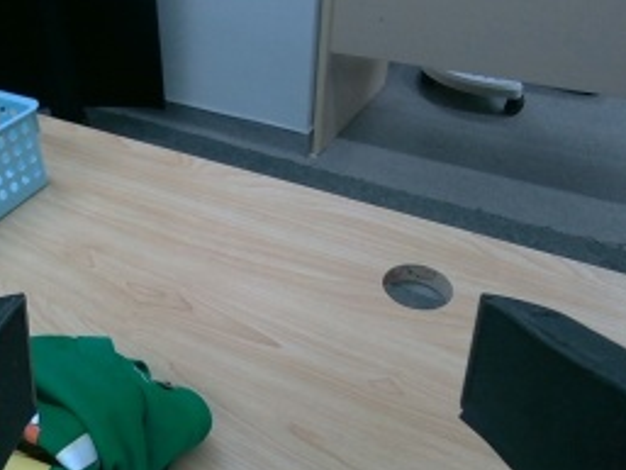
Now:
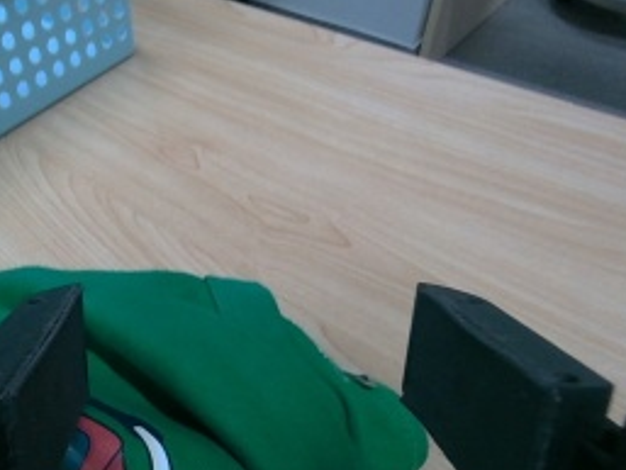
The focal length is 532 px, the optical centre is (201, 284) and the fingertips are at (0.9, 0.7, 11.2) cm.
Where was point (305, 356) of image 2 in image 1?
[123, 371]
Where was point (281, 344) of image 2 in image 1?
[110, 366]
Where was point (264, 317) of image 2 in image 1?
[104, 353]
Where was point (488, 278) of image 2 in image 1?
[277, 321]
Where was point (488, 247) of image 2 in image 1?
[280, 301]
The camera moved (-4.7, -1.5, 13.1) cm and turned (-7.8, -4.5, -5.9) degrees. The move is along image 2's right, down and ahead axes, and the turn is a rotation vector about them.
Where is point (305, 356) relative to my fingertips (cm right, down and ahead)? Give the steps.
Same point in image 1: (123, 371)
Lens distortion: small
Corrected for the turn = (123, 371) rotated by (7.8, 4.5, 5.9) degrees = (161, 291)
Parallax in x = 161 - 305 = -144 px
Pixels from centre = 161 - 201 = -40 px
Depth = (focal length * move right - pixels from centre * move ahead) / parallax = (532 * (-4.7) - (-40) * 13.1) / (-144) = (-2500.4 - (-524)) / (-144) = -1976.4 / (-144) = 13.7 cm
Right of the camera = (x - centre x) * depth / focal length = (305 - 201) * 13.7 / 532 = 2.7 cm
Down from the camera = (y - centre y) * depth / focal length = (356 - 284) * 13.7 / 532 = 1.9 cm
Offset = (right, down, depth) - fingertips = (2.7, 1.9, 13.7) - (0.9, 0.7, 11.2) = (1.8, 1.2, 2.5) cm
Between the fingers? no
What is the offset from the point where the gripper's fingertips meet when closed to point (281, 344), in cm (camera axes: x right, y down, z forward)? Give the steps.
Same point in image 1: (110, 366)
Lens distortion: small
Corrected for the turn = (110, 366) rotated by (7.8, 4.5, 5.9) degrees = (149, 285)
Parallax in x = 149 - 281 = -132 px
Pixels from centre = 149 - 201 = -52 px
Depth = (focal length * move right - pixels from centre * move ahead) / parallax = (532 * (-4.7) - (-52) * 13.1) / (-132) = (-2500.4 - (-681.2)) / (-132) = -1819.2 / (-132) = 13.8 cm
Right of the camera = (x - centre x) * depth / focal length = (281 - 201) * 13.8 / 532 = 2.1 cm
Down from the camera = (y - centre y) * depth / focal length = (344 - 284) * 13.8 / 532 = 1.6 cm
Offset = (right, down, depth) - fingertips = (2.1, 1.6, 13.8) - (0.9, 0.7, 11.2) = (1.2, 0.9, 2.6) cm
Between the fingers? no
